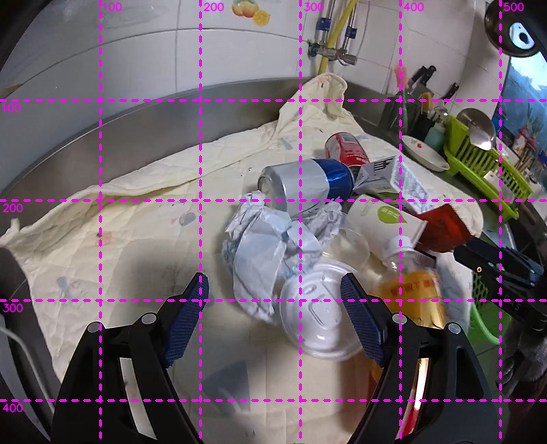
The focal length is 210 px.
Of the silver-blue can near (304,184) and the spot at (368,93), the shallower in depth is the silver-blue can near (304,184).
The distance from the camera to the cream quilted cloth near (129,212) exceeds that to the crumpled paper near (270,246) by 9 cm.
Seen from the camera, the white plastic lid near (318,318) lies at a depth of 17 cm.
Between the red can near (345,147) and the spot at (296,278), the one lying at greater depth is the red can near (345,147).
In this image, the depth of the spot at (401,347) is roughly 5 cm.
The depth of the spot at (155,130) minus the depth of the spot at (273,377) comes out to 11 cm.
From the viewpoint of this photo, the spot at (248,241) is 14 cm away.
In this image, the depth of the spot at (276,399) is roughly 12 cm.
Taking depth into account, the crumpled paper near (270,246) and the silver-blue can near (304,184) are 10 cm apart.
